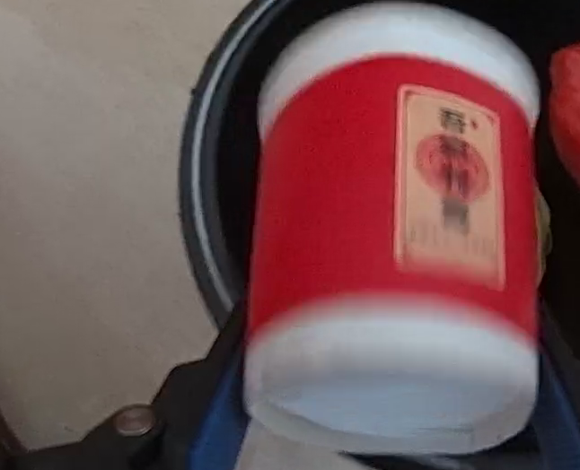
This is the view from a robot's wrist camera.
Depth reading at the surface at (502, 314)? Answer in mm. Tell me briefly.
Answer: About 82 millimetres from the camera.
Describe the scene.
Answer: A red cup-like container with white ends and a tan label fills much of the view, slightly blurred. Behind it is a dark round container or pan on a pale surface, with a reddish object at the right edge. Dark gripper parts are visible along the bottom.
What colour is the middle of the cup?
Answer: Red
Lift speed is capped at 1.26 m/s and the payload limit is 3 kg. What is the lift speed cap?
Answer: 1.26 m/s
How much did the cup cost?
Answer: The photo doesn't show what the cup cost, so I can't tell.
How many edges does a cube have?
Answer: A cube has 12 edges.
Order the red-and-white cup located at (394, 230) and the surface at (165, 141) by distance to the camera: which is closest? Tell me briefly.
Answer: Should be the red-and-white cup located at (394, 230).
